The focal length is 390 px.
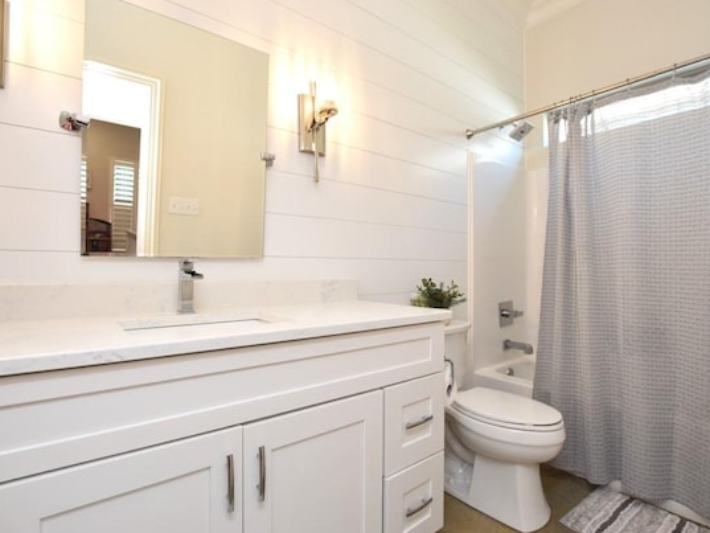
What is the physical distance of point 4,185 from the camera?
3.36ft

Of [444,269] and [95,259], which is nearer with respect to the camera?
[95,259]

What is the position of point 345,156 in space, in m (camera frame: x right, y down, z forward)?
(-0.04, -0.50, 1.76)

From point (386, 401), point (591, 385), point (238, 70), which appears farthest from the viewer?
point (591, 385)

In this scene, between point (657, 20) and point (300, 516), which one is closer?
point (300, 516)

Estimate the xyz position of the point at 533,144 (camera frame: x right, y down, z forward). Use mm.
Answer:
(1245, -851, 2739)

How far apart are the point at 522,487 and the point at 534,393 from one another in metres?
0.59

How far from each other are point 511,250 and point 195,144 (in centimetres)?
204

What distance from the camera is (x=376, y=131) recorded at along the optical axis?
1881 mm

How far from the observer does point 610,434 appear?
1843 mm

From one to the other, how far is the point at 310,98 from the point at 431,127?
83cm

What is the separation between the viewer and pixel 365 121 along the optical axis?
1.84 meters

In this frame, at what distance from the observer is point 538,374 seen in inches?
80.7

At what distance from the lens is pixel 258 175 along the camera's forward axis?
1.48 meters

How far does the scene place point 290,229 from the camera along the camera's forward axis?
158 cm

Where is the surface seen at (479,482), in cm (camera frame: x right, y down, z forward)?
(53, 93, 170)

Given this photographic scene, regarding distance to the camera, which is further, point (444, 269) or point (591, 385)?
point (444, 269)

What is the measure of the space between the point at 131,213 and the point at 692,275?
214 cm

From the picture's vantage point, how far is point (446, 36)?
224 centimetres

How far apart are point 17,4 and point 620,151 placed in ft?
7.53

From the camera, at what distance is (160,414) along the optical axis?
0.78 meters

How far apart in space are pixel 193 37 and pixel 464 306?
6.11ft

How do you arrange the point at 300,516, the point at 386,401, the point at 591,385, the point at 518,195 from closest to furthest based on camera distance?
the point at 300,516
the point at 386,401
the point at 591,385
the point at 518,195
